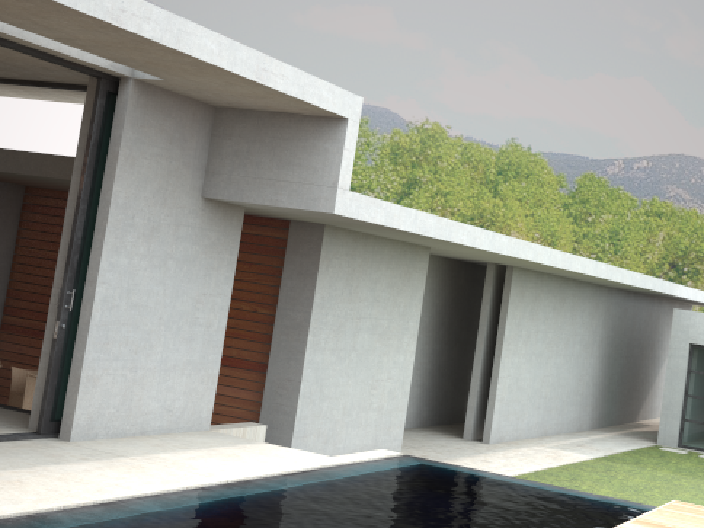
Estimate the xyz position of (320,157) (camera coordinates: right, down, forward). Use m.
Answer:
(-0.30, -1.02, 12.33)

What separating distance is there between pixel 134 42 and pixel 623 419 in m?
22.4

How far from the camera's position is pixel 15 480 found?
374 inches

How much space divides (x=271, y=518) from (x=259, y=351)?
646 centimetres

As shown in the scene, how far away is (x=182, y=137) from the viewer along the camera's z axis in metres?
12.4

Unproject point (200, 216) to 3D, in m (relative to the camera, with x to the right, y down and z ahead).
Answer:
(-1.51, -0.49, 12.91)

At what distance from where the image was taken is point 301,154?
40.7ft

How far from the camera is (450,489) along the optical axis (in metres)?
12.0

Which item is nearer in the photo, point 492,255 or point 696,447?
point 492,255

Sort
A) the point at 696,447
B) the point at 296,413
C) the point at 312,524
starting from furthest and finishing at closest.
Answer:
the point at 696,447, the point at 296,413, the point at 312,524

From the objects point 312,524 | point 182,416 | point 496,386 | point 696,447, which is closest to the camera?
point 312,524

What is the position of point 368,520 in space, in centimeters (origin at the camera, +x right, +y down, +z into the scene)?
(13, 193, 996)

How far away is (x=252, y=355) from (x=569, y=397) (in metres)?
11.3

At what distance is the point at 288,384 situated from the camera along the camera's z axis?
1539 centimetres

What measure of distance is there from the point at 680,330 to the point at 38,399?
17354mm

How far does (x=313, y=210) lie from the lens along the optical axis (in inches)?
485

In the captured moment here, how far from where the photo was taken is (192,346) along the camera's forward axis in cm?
1313

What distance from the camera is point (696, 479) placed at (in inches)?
832

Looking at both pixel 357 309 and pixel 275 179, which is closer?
pixel 275 179

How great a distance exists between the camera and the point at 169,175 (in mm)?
12341

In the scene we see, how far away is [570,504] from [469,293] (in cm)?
1203

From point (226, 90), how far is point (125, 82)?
3.02 ft

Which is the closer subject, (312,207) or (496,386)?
(312,207)
